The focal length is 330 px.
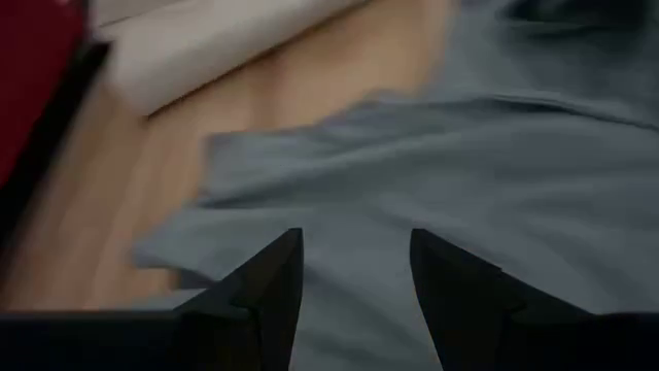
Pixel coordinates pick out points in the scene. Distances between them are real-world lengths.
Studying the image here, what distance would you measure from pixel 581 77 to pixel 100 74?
1.591ft

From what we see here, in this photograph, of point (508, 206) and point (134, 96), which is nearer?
point (508, 206)

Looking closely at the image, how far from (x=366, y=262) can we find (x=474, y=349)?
119 mm

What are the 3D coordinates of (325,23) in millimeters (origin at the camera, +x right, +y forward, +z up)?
(-6, 308, 153)

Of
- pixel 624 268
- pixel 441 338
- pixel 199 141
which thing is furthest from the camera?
pixel 199 141

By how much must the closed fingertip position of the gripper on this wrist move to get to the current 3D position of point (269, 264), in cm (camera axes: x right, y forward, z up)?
(-2.5, -3.2, 0.1)

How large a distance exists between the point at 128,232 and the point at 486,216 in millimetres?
259

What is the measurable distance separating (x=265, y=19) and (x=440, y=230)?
23.4 centimetres

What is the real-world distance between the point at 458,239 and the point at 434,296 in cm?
9.9

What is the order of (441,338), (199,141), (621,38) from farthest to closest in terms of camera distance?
(199,141), (621,38), (441,338)

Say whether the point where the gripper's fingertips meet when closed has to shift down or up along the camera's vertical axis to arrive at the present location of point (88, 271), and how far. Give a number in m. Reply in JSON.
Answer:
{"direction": "down", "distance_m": 0.046}

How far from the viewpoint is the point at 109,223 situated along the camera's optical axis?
27.5 cm

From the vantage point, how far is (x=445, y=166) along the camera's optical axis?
0.201 metres

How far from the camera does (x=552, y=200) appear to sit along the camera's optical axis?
0.571ft

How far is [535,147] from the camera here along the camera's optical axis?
190mm

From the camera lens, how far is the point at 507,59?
0.222 metres

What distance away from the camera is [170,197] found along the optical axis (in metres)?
0.266

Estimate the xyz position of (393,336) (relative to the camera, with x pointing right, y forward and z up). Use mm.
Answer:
(31, 167, -74)

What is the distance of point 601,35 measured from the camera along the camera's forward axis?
0.205m

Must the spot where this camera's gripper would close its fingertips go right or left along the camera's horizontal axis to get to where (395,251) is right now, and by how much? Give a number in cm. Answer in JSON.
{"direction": "right", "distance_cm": 2.5}

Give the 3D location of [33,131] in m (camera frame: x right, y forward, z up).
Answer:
(-0.304, 0.335, 0.058)

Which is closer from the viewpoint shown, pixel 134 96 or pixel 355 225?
pixel 355 225

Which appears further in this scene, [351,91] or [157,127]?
[157,127]

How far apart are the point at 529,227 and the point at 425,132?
0.272ft

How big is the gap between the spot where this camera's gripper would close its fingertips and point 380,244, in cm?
8.3

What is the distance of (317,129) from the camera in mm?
248

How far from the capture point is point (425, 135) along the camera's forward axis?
21.5cm
